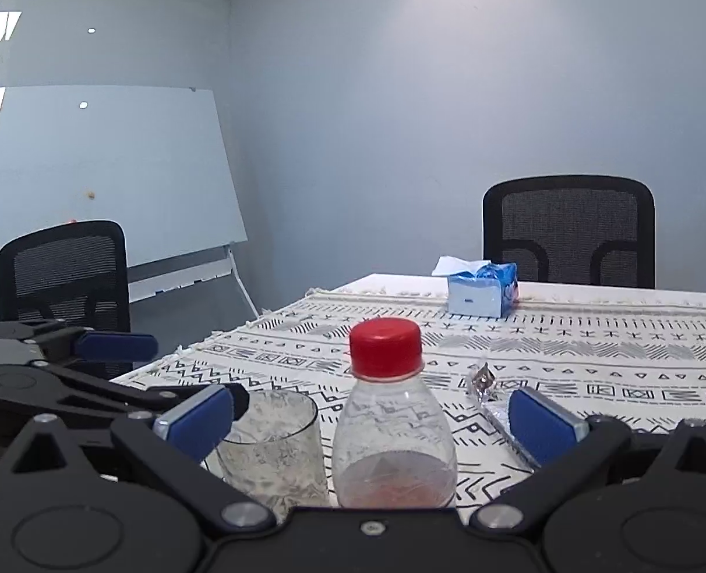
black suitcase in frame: 0
